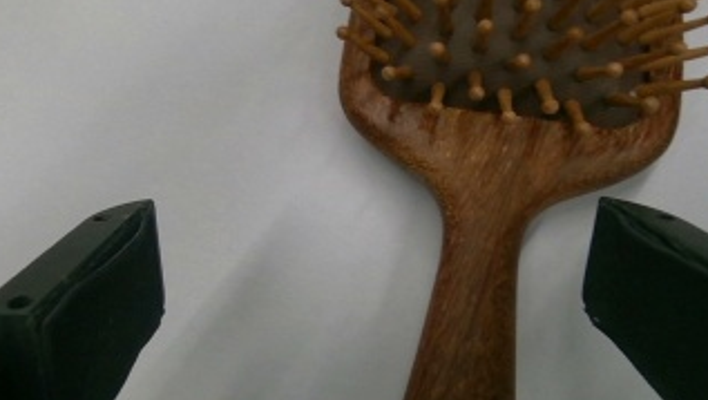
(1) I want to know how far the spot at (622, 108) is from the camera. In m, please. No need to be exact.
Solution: 0.11 metres
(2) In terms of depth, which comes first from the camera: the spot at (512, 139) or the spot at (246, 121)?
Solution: The spot at (512, 139)
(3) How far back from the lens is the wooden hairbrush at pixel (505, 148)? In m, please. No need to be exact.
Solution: 0.11 metres
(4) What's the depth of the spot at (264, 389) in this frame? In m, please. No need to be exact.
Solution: 0.12 metres
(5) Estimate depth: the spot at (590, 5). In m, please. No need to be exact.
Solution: 0.10 metres
